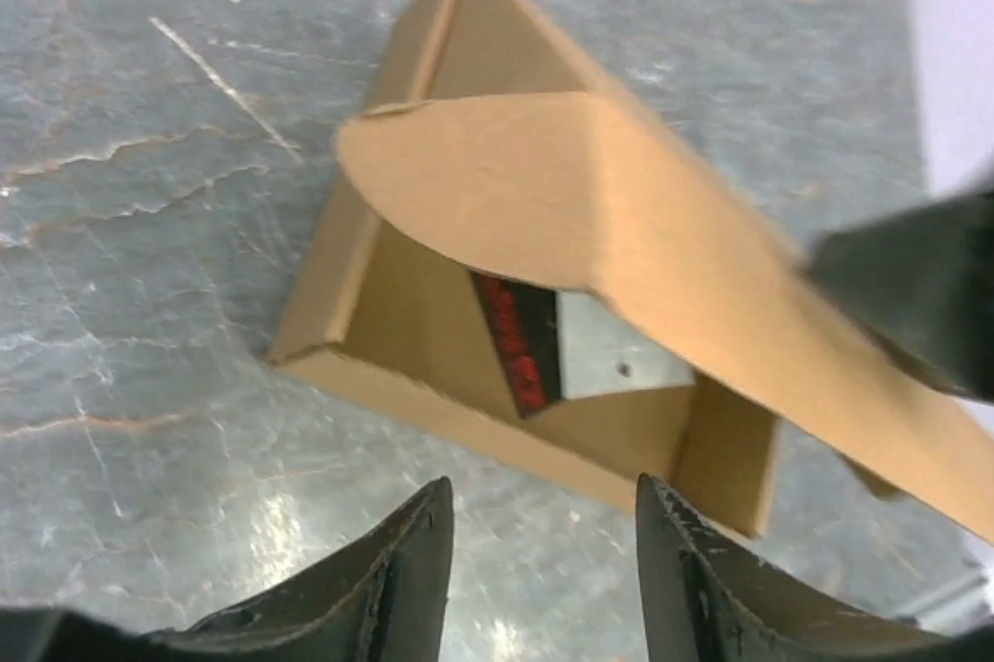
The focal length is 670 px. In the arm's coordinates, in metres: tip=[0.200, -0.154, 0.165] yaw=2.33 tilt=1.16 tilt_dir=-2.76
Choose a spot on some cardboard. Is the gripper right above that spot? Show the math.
Cardboard: at (498, 159)
Where the gripper would land: (298, 502)
Offset right in the picture ≈ -0.022 m, ignoring height (the point only appears right of the landing spot because of the viewpoint)
Offset up in the picture ≈ 0.067 m
Picture right, in the arm's axes = (cos(yaw), sin(yaw)) = (cos(2.33), sin(2.33)) = (-0.688, 0.725)
Picture up, in the arm's axes = (-sin(yaw), cos(yaw)) = (-0.725, -0.688)
Move = offset right · picture right + offset up · picture up = -0.022 · (-0.688, 0.725) + 0.067 · (-0.725, -0.688) = (-0.033, -0.062) m
New position = tip + move = (0.200, -0.154) + (-0.033, -0.062) = (0.167, -0.216) m
Length of the move = √((-0.033)² + (-0.062)²) = 0.070 m
Lined up (within 0.02 m)? 0.070 ≥ 0.02, so no
